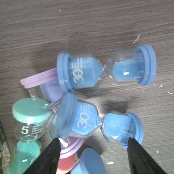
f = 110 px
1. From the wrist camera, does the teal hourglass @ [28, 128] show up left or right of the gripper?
left
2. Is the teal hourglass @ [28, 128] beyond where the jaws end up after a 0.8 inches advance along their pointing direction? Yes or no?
Yes
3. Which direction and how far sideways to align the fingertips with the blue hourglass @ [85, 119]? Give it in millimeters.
left: 14
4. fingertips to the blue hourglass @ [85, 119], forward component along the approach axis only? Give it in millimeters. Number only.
24
